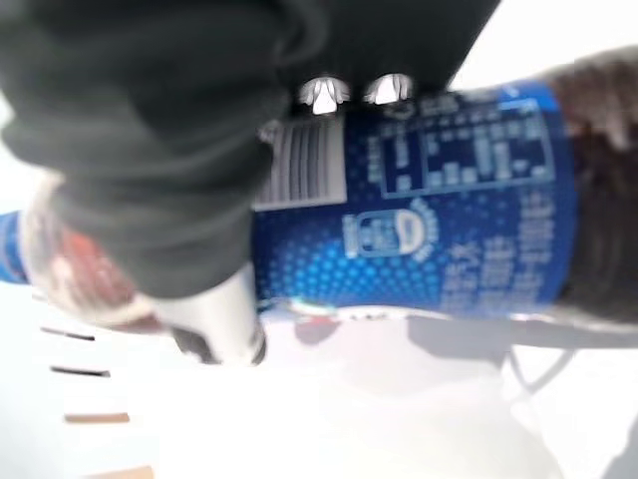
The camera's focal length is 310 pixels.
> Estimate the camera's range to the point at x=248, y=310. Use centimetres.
8 cm
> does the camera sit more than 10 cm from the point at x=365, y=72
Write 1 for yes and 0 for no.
0
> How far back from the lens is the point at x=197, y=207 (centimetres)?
6 cm
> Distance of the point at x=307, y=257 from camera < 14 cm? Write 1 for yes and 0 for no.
1
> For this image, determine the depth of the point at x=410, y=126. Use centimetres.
8 cm
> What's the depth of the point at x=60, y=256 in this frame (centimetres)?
9 cm
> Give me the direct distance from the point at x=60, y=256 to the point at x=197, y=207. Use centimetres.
6 cm
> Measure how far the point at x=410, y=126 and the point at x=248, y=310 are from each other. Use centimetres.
6 cm
